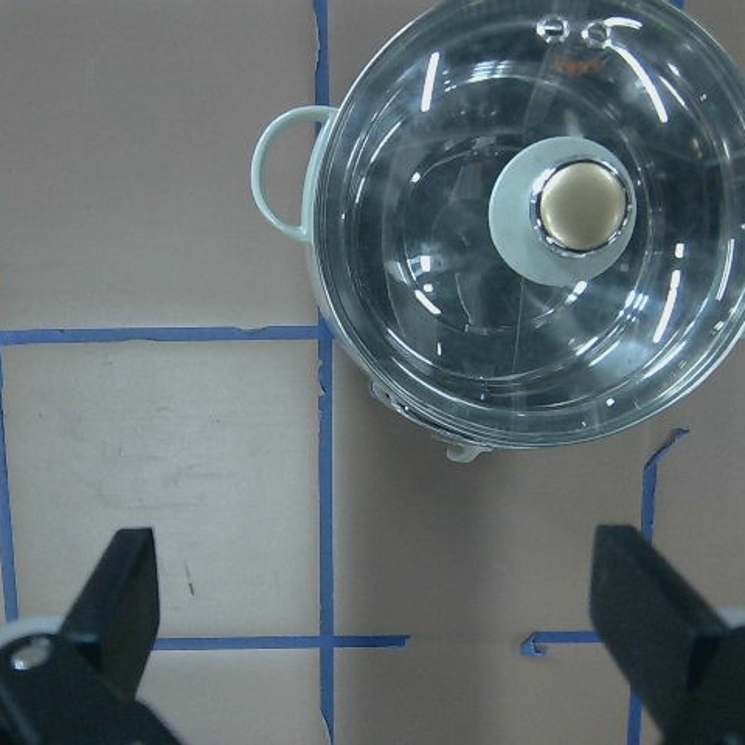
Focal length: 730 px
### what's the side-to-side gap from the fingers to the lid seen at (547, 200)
It's 8.3 centimeters to the right.

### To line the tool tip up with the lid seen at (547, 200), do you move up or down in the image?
I'd say up.

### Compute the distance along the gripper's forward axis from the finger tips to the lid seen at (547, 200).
That'd be 17.8 centimeters.

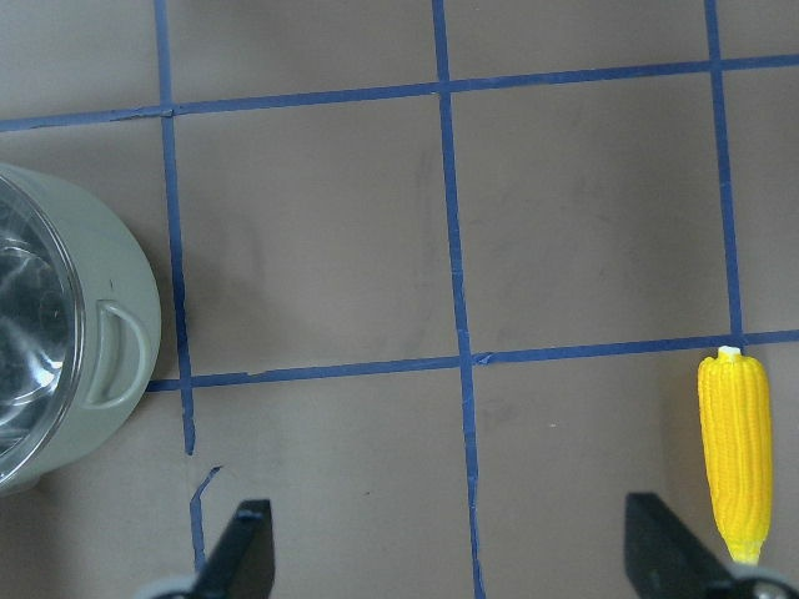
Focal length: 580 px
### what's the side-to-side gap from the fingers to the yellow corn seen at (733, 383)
It's 24.9 centimeters to the right.

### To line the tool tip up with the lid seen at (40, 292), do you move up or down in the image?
I'd say up.

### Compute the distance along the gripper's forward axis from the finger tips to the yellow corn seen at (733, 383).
That'd be 30.1 centimeters.

